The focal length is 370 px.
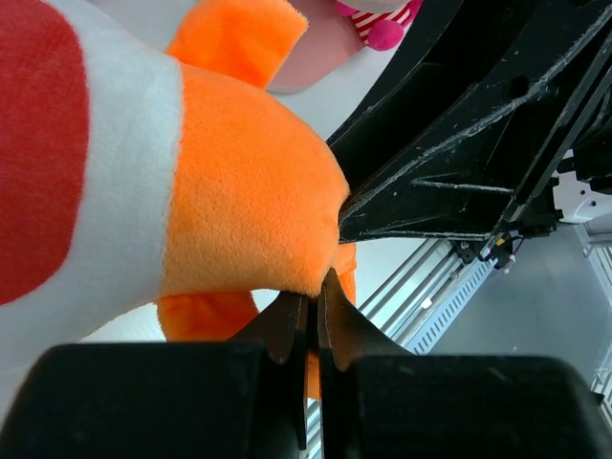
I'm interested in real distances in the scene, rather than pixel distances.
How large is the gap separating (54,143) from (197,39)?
2.19 inches

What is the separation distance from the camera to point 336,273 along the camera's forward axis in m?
0.133

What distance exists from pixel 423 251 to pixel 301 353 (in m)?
0.533

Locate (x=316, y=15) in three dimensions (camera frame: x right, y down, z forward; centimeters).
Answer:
(0.8, -28.0, 48.5)

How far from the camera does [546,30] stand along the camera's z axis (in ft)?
0.395

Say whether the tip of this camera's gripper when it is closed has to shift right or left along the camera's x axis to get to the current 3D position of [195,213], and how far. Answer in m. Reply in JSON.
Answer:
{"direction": "left", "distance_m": 0.030}

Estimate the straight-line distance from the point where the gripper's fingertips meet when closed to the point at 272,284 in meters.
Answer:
0.041

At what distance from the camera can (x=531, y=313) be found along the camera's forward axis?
706 mm

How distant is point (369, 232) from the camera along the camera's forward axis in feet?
0.468

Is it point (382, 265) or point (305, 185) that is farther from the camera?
point (382, 265)

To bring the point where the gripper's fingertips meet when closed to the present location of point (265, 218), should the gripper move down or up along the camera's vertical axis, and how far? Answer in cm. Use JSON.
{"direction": "up", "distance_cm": 2.2}

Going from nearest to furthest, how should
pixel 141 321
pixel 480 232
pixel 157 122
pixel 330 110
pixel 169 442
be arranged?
pixel 169 442
pixel 157 122
pixel 480 232
pixel 141 321
pixel 330 110

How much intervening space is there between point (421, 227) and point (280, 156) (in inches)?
3.00

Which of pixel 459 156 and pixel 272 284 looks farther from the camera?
pixel 459 156

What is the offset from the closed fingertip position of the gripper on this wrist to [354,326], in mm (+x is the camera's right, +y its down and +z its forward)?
(9, 3, -62)

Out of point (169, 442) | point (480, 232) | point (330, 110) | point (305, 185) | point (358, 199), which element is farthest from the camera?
point (330, 110)

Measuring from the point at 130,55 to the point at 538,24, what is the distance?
0.125 metres

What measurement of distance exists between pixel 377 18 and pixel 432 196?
1.388 ft

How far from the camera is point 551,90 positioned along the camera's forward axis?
13.3 cm

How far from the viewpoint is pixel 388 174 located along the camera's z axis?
131 millimetres

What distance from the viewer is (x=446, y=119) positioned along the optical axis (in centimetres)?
13.0

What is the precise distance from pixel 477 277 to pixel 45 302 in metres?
0.645

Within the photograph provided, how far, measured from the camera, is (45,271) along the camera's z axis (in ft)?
0.291

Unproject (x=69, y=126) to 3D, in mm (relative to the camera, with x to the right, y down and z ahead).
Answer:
(-50, -22, 77)

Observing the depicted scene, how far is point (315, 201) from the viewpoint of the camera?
0.360ft

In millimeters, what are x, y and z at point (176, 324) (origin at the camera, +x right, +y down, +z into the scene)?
(-42, 30, 117)
